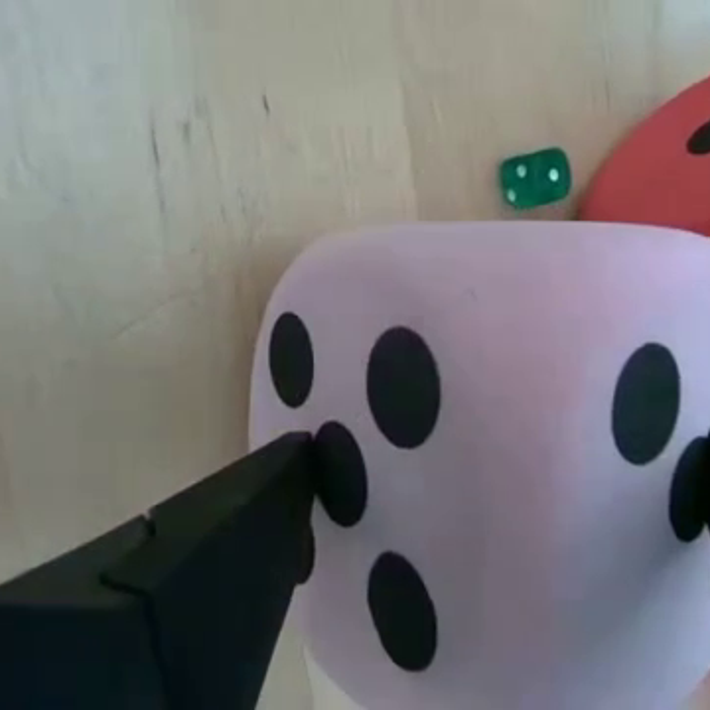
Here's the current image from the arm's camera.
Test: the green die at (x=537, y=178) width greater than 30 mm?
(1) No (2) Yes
(1)
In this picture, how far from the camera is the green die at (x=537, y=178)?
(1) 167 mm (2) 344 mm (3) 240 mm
(1)
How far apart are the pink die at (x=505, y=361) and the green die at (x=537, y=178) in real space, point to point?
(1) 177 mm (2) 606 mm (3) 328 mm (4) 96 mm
(4)
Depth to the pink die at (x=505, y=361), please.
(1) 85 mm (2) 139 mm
(1)
